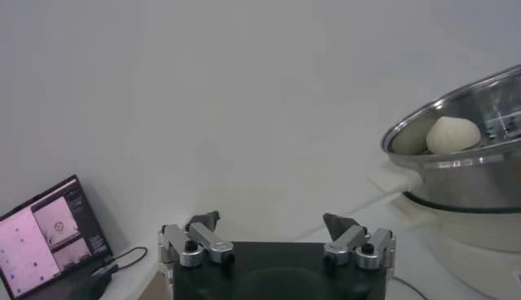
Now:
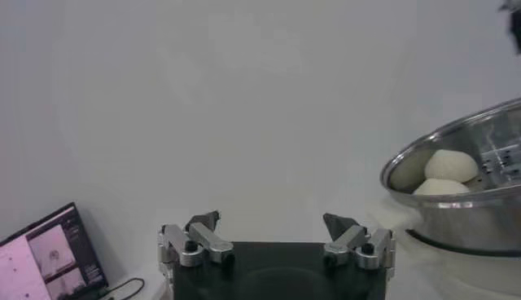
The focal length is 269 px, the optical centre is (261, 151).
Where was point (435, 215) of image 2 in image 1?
[434, 176]
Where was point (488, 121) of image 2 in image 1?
[495, 87]
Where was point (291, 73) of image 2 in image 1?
[293, 42]
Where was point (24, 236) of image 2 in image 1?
[28, 208]
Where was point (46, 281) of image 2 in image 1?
[53, 251]
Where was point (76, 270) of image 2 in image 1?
[81, 240]
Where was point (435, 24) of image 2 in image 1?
out of view
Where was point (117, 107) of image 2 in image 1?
[115, 78]
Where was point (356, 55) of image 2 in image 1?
[360, 23]
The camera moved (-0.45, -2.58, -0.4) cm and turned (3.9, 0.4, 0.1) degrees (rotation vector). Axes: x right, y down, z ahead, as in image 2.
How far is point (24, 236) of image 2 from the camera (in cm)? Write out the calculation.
Match in image 1: (28, 208)
Lens distortion: small
With the camera's turn undone = (28, 208) rotated by (-3.9, -0.4, -0.1) degrees = (21, 228)
Disparity in y = 228 - 236 = -8 px, too small to triangulate
Depth by eye ~ 76.6 cm
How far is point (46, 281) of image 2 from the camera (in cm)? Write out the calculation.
Match in image 1: (53, 251)
Lens distortion: small
With the camera's turn undone = (53, 251) rotated by (-3.9, -0.4, -0.1) degrees = (44, 273)
Disparity in y = 273 - 281 = -8 px, too small to triangulate
Depth by eye ~ 75.6 cm
